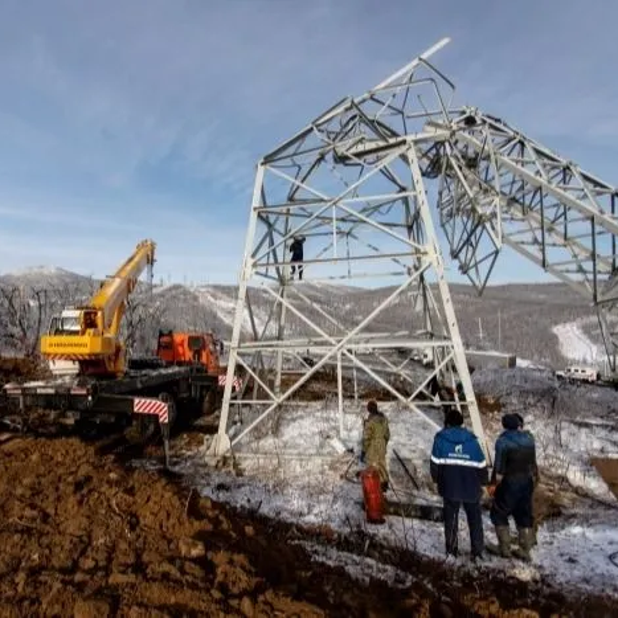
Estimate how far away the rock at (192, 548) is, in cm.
451.2
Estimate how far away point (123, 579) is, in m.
3.857
